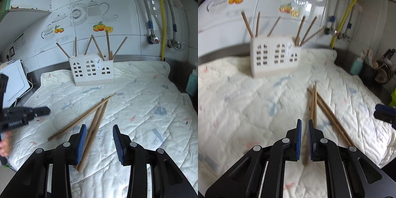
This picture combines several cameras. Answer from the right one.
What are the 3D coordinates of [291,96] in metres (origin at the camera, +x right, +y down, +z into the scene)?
(-0.015, -0.009, 0.262)

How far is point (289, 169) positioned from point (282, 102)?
0.522ft

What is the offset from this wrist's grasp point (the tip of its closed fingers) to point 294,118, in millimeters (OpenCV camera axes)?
(-17, 8, 77)

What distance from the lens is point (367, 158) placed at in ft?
0.15

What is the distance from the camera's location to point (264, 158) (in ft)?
0.21

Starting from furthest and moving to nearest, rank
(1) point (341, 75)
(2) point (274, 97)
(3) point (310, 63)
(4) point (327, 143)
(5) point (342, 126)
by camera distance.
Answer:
(3) point (310, 63)
(1) point (341, 75)
(2) point (274, 97)
(5) point (342, 126)
(4) point (327, 143)

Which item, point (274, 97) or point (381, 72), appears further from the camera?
point (381, 72)

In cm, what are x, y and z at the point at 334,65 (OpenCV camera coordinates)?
(22.9, -21.1, 53.1)

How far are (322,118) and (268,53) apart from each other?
0.25 metres

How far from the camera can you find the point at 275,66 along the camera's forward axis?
312 millimetres

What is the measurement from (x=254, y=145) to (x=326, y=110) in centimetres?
18.9

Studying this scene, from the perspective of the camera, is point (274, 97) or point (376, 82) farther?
point (376, 82)

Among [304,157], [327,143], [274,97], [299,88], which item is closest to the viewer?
[327,143]

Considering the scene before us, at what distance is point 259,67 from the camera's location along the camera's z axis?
285 mm

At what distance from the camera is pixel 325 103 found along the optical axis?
249mm

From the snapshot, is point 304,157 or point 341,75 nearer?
point 304,157

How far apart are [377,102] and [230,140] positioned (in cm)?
53.3

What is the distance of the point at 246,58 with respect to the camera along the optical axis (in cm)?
29.5

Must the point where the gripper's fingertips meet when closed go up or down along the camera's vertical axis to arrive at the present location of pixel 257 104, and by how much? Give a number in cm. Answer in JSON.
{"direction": "up", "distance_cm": 2.2}

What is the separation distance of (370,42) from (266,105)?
70.7 cm

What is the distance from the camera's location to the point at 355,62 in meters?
0.48

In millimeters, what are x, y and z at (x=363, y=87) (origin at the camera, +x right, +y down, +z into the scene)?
(328, -58, 381)

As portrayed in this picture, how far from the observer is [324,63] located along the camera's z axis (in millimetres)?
512

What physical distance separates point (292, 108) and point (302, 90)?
8.0 centimetres

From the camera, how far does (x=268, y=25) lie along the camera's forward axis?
11.15 inches

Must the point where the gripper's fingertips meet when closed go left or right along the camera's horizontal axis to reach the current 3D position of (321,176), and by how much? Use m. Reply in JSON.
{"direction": "right", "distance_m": 0.027}

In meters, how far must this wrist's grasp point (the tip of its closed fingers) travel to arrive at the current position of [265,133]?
0.09
